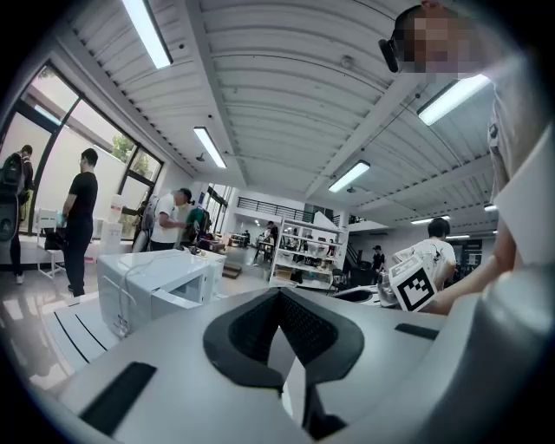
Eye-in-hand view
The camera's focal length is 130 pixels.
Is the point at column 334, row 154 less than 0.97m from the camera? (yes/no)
no

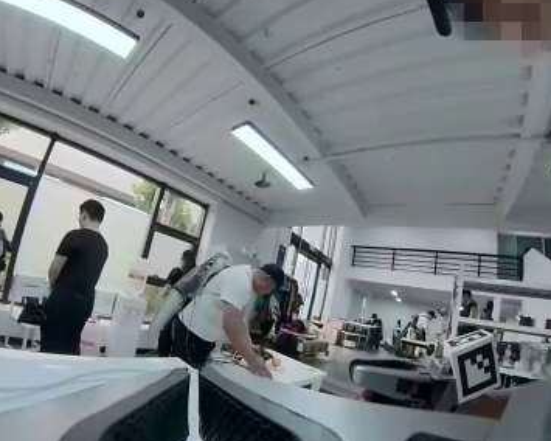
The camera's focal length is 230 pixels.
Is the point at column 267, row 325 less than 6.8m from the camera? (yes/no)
yes

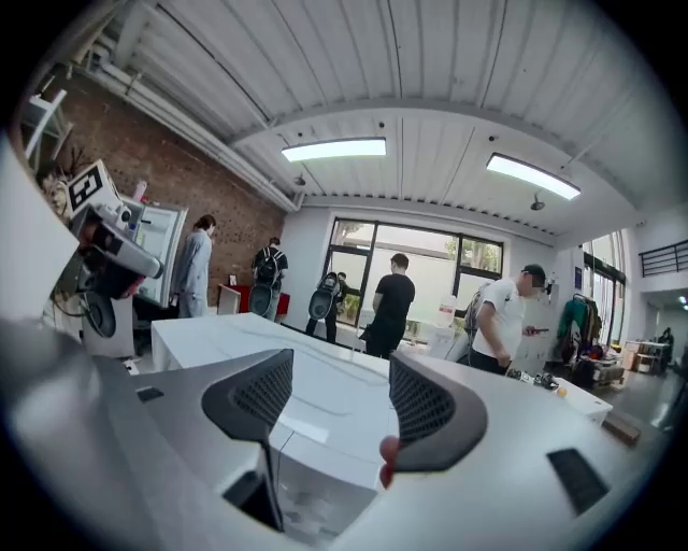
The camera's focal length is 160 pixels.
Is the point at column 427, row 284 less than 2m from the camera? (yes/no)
no

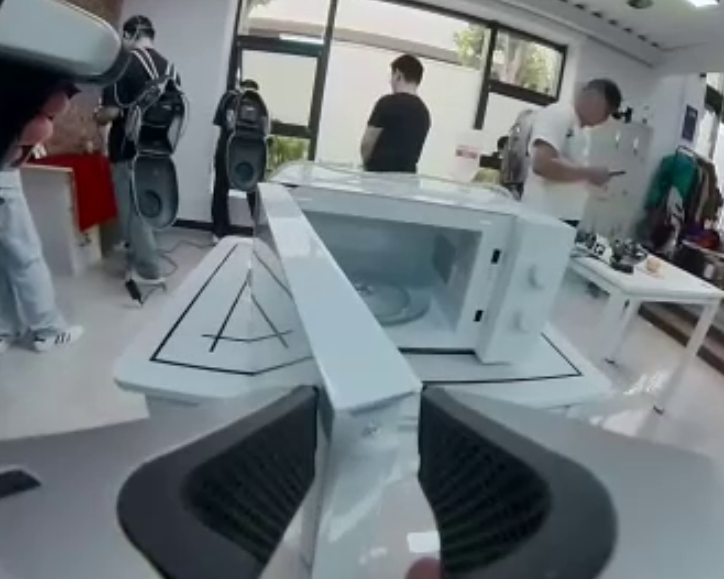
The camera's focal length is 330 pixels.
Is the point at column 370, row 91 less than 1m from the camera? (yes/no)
no

